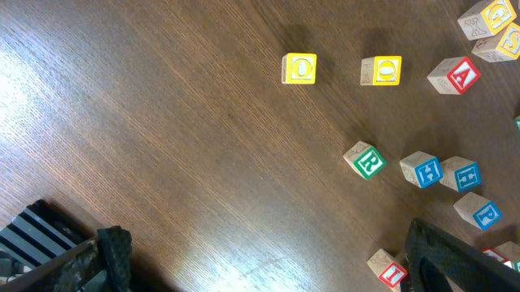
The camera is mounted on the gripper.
Prompt: If a horizontal line swept down the image from its top edge, which would it touch first, the cube at pixel [379, 66] or the block at pixel [477, 210]?
Response: the cube

Prompt: If you edit the photo so the block at pixel [477, 210] and the cube at pixel [379, 66] trade places, would the cube at pixel [379, 66] then be on the left or right of the block at pixel [477, 210]?
Response: right

Prompt: Suppose a detector swapped the horizontal pixel positions of the block at pixel [477, 210] and the cube at pixel [379, 66], with x growing rightward. Would the x-value it gives the block at pixel [477, 210] be too large or too small?
Response: too small

Prompt: If detections are sorted by top-left-origin y in descending order, which comes first, the cube at pixel [379, 66] or the block at pixel [477, 210]?
Response: the block

